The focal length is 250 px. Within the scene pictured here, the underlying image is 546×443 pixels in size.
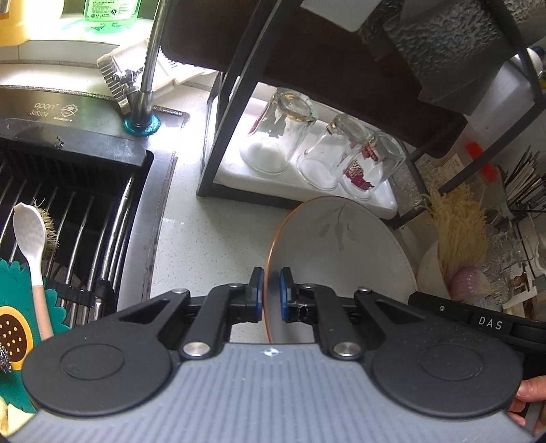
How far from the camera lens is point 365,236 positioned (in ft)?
0.74

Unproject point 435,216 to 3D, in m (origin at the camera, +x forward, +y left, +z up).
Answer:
(0.271, -0.200, -0.003)

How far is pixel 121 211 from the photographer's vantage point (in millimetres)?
212

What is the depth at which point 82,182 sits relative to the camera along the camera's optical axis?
230 millimetres

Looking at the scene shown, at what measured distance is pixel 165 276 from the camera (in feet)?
0.63

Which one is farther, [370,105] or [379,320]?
[370,105]

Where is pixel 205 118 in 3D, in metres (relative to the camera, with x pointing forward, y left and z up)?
(0.306, 0.086, 0.123)

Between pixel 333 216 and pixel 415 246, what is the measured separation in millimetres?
242

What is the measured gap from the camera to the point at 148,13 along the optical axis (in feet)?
0.93

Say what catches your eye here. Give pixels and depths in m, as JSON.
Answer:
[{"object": "counter", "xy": [212, 239], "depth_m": 0.229}, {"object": "sink", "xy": [68, 218], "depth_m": 0.237}]

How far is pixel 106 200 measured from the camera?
24.5cm

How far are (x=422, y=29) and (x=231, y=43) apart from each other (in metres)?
0.16

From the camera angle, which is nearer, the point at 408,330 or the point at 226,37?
the point at 408,330

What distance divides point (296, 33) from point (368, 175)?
0.677ft

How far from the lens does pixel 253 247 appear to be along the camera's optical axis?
243mm

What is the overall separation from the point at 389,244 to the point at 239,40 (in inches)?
9.25

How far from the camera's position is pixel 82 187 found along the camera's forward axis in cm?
23.5

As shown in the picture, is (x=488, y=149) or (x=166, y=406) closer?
(x=166, y=406)
